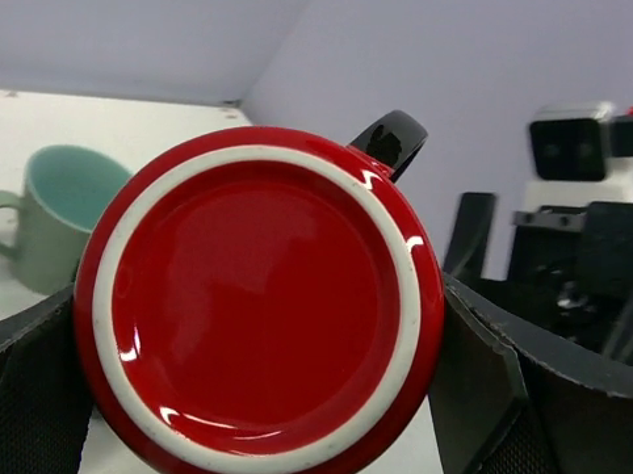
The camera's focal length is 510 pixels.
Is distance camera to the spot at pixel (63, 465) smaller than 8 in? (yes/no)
yes
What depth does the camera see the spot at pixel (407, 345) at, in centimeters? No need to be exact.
around 11 cm
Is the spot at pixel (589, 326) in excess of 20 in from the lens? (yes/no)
no
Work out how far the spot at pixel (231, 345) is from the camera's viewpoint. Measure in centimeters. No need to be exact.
around 11 cm
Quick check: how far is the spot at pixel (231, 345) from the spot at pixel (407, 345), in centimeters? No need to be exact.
around 4 cm
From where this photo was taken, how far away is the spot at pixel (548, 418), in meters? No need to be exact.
around 0.06 m
